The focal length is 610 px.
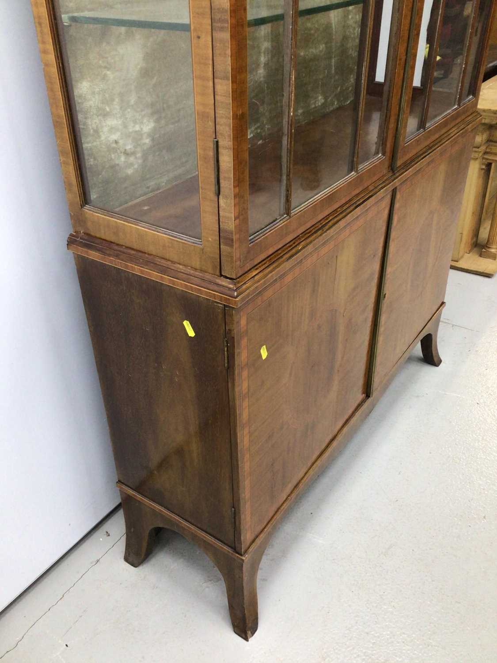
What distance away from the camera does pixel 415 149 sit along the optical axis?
4.55 ft

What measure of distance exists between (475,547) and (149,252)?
1111 millimetres

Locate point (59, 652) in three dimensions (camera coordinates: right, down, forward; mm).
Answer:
(-399, 677, 1284)

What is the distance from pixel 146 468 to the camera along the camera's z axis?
4.22ft

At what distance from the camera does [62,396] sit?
1308 mm

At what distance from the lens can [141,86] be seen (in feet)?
2.89

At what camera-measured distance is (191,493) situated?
1225 millimetres

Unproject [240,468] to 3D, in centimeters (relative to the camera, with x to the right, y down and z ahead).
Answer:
(-1, 25, 109)

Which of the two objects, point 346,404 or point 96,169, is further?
point 346,404

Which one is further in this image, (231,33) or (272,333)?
(272,333)

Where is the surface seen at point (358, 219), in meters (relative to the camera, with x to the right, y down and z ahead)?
(0.22, -0.22, 1.23)

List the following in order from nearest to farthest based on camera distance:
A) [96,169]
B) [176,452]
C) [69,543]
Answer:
[96,169]
[176,452]
[69,543]

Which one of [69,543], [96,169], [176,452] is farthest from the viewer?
[69,543]

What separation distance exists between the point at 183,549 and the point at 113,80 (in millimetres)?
1099

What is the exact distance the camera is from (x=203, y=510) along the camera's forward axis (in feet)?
4.02

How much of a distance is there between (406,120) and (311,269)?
1.48ft

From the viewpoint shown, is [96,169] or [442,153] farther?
[442,153]

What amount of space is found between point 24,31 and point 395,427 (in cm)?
144

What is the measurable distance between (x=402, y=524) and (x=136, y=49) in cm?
127

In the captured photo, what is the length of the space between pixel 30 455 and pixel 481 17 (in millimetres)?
1494

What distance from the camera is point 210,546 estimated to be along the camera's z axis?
1263 millimetres

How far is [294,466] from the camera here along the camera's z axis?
4.36 ft

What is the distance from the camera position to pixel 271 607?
137 cm
